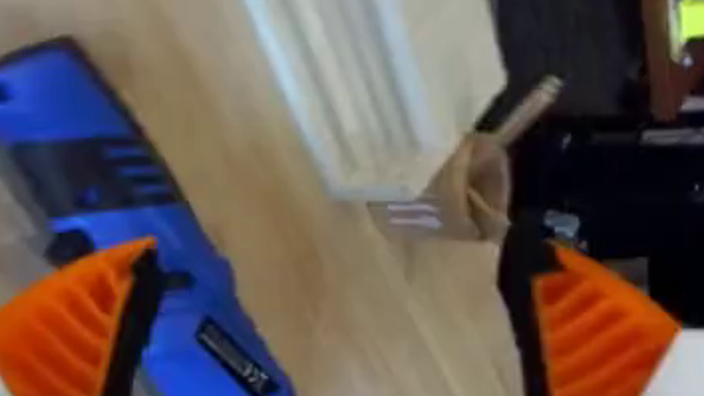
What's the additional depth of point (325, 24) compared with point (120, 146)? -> Around 97 millimetres, I think.
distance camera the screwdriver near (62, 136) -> About 233 millimetres.
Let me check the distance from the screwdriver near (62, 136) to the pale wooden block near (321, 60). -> Around 147 millimetres.
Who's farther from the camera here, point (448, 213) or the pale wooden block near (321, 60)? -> Probably point (448, 213).
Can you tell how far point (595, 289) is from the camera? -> That's 157 millimetres.
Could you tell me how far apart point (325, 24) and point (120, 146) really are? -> That's roughly 133 millimetres.
